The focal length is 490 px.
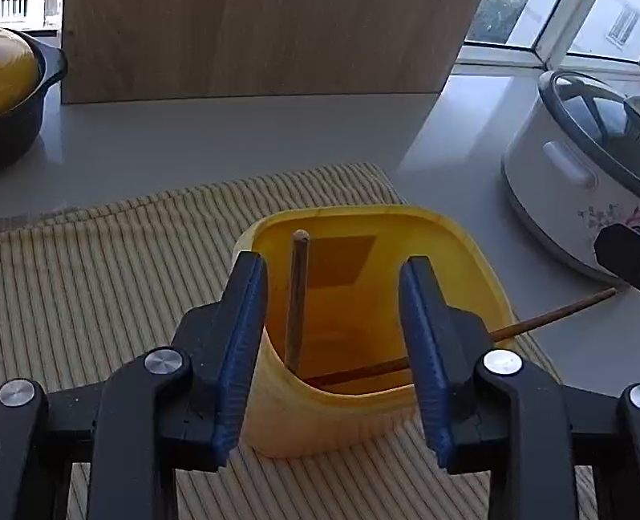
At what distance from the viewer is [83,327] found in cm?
32.7

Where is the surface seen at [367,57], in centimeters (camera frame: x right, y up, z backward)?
(6.3, 26.3, -60.6)

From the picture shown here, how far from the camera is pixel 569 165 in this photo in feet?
1.462

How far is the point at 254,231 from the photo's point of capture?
0.810 feet

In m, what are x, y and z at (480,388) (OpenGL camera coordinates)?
(0.027, -0.023, -0.080)

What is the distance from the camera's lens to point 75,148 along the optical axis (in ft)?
1.411

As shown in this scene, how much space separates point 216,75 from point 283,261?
1.085ft

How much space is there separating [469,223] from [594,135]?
17.3 centimetres

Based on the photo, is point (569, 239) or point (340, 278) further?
point (569, 239)

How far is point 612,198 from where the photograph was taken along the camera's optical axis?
0.438 m

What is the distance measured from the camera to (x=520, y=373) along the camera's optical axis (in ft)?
0.263

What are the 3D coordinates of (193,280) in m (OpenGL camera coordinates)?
(-0.099, -0.018, -0.384)

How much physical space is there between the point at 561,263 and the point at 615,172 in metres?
0.151

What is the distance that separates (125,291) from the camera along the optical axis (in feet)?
1.171

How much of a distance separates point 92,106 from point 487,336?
501mm

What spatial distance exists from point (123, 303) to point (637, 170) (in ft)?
1.640

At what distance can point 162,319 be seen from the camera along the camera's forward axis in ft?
1.161

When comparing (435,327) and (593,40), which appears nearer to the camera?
(435,327)

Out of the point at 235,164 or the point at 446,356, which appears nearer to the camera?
the point at 446,356

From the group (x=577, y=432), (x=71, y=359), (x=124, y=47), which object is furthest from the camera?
(x=124, y=47)

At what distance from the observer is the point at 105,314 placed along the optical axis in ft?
1.116

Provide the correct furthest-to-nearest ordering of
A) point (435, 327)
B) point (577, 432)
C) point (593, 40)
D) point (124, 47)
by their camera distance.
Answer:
point (593, 40), point (124, 47), point (435, 327), point (577, 432)

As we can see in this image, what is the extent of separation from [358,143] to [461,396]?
52.5 cm
